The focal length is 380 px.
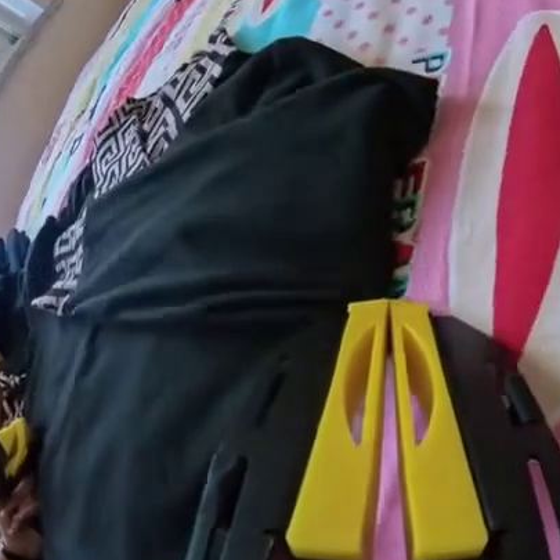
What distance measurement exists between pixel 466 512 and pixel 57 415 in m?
0.381

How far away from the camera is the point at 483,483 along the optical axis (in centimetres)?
5.7

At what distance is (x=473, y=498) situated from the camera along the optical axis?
5.6cm

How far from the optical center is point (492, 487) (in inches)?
2.20

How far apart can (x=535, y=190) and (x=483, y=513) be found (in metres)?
0.117

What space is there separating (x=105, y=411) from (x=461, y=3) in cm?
35.2

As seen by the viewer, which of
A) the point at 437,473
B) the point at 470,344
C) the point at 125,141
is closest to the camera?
the point at 437,473

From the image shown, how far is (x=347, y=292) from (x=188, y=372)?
4.11 inches

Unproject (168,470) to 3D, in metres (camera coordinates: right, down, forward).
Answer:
(-0.068, 0.104, 0.202)

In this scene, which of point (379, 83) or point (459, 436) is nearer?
point (459, 436)

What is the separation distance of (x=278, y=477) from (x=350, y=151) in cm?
14.8

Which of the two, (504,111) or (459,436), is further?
(504,111)

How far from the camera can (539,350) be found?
0.332 feet

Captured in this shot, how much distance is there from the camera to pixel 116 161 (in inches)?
14.84

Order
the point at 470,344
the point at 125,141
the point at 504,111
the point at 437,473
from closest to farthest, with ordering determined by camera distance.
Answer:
the point at 437,473, the point at 470,344, the point at 504,111, the point at 125,141

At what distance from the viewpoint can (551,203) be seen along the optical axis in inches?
4.48

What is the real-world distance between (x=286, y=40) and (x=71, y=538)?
39.9cm

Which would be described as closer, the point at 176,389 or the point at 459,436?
the point at 459,436

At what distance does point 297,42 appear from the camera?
0.228 m

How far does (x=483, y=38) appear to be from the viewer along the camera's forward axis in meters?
0.163

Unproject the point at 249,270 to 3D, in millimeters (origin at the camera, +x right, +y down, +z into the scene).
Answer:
(-15, -5, 193)

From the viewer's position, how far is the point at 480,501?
0.055m

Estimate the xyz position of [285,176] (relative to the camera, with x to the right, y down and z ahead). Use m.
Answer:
(0.002, -0.053, 0.197)
